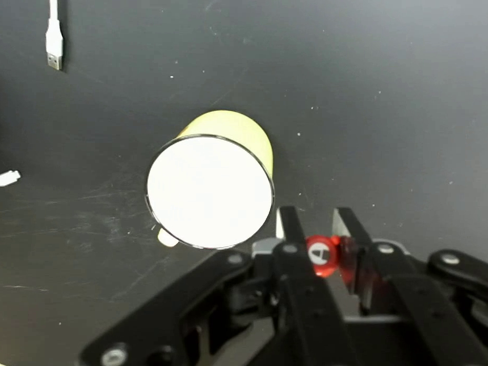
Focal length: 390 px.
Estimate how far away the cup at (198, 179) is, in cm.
28.8
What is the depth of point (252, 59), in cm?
32.2
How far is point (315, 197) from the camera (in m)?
0.377
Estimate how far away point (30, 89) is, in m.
0.355
